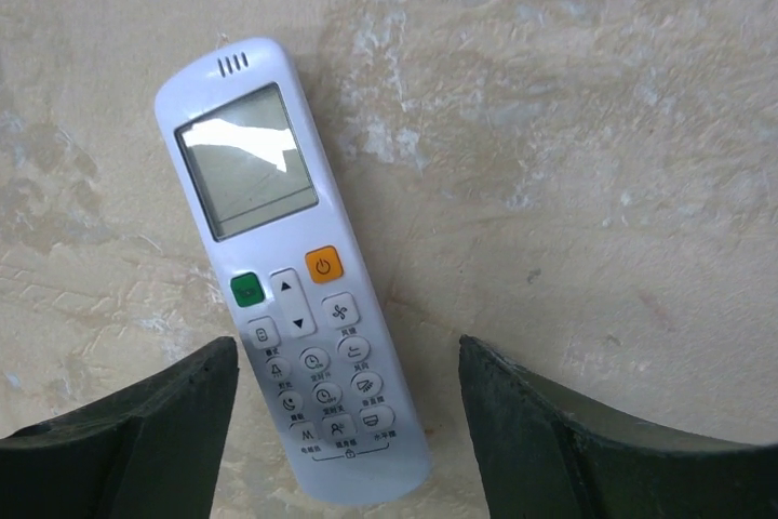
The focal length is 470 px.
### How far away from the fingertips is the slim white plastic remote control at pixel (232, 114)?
78 millimetres.

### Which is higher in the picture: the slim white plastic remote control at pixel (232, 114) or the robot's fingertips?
The slim white plastic remote control at pixel (232, 114).

